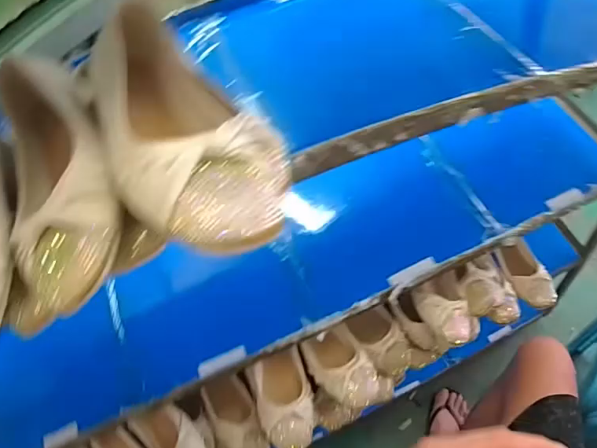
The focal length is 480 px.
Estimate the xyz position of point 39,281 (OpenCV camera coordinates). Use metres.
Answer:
(-0.158, 0.028, 0.259)

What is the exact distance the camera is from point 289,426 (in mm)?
619

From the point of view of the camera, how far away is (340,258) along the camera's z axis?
0.681 m

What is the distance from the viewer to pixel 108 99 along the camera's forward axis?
310 millimetres

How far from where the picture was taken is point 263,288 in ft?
2.204

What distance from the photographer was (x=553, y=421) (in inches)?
23.87

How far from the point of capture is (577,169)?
0.712 m

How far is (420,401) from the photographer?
44.17 inches

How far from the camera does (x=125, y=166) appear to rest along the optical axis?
10.57 inches

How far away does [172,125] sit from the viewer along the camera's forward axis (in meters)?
0.345
